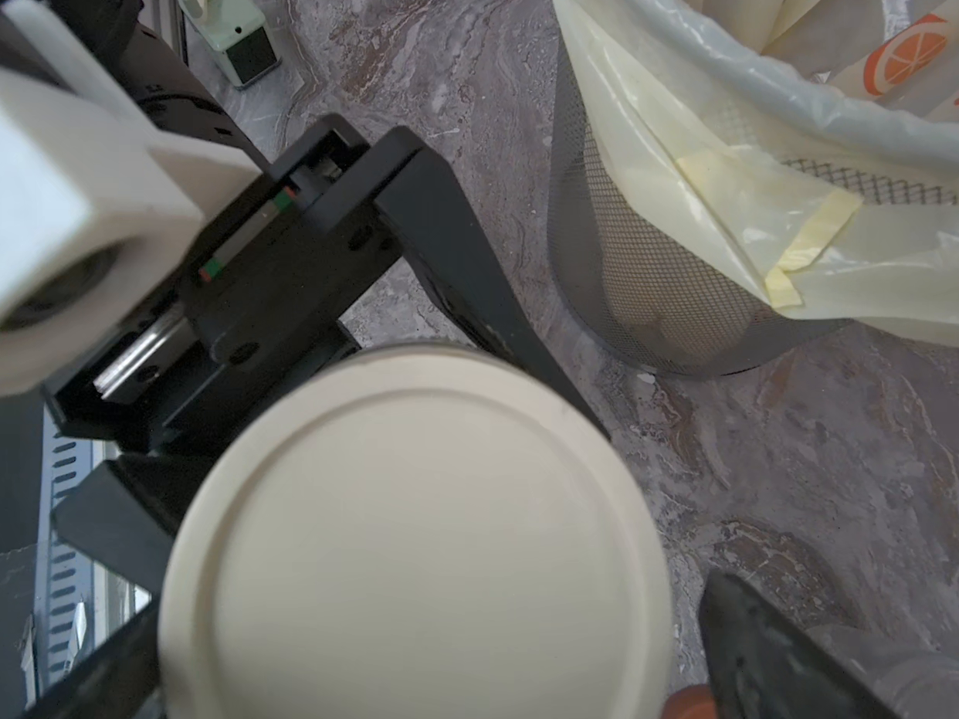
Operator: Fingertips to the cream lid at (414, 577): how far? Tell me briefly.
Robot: It's 1.9 cm.
